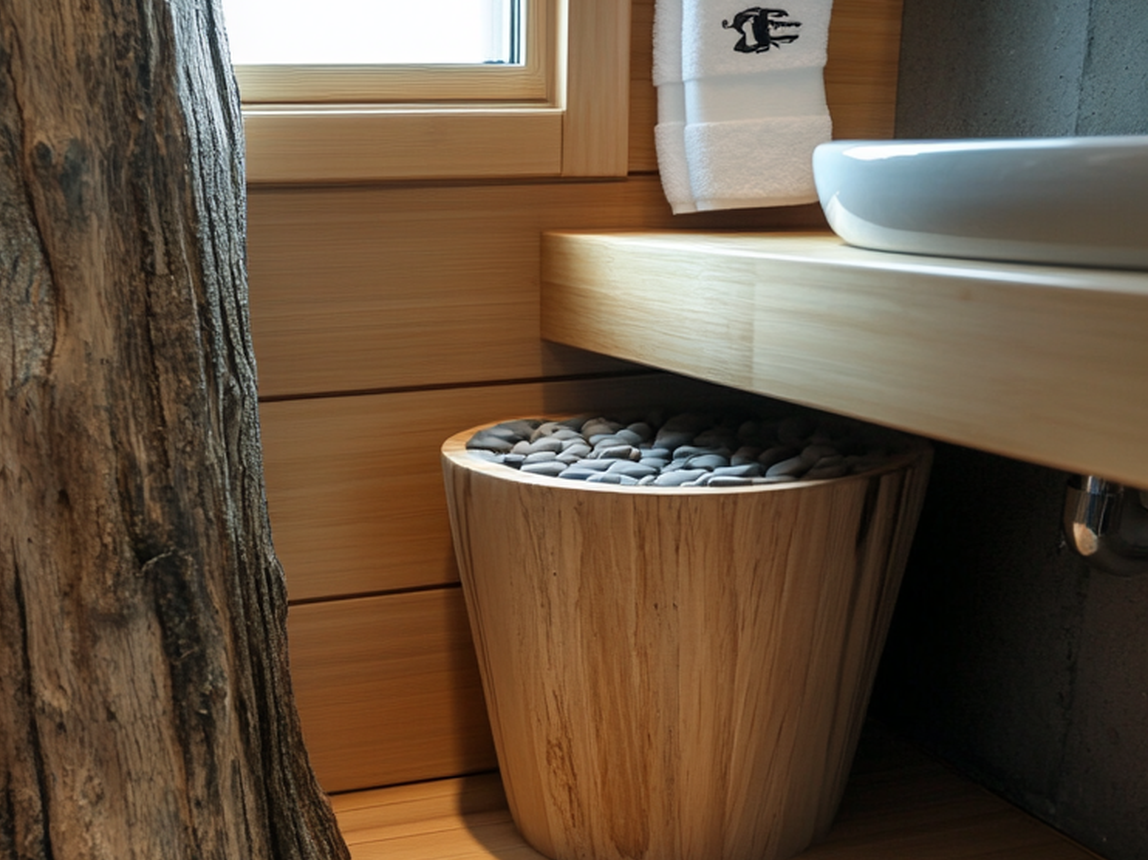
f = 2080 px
distance camera to the wooden planter at pixel (679, 653) ... 5.7ft.
more distant of the point at (645, 495) / the white hand towel at pixel (741, 47) ... The white hand towel at pixel (741, 47).
Euclidean the wooden planter at pixel (679, 653)–the white hand towel at pixel (741, 47) ... 2.0ft.
